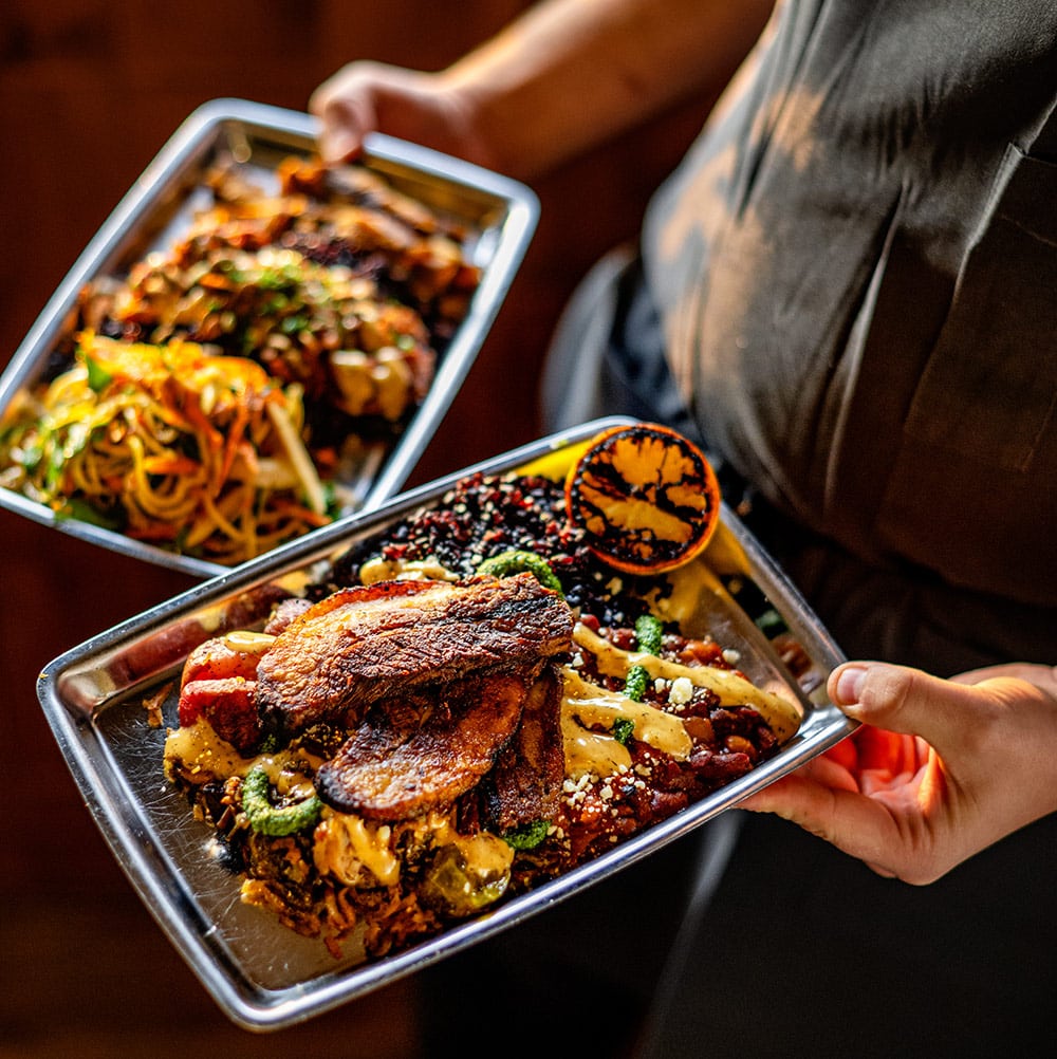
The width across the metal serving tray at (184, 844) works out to 17.2 cm.
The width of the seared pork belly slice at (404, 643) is 4.1 cm.
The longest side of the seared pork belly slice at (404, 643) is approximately 12.0 cm.
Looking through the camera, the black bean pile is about 67.2 cm away.
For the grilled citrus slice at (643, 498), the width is 6.5 cm.
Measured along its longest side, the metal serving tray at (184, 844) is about 29.5 cm.
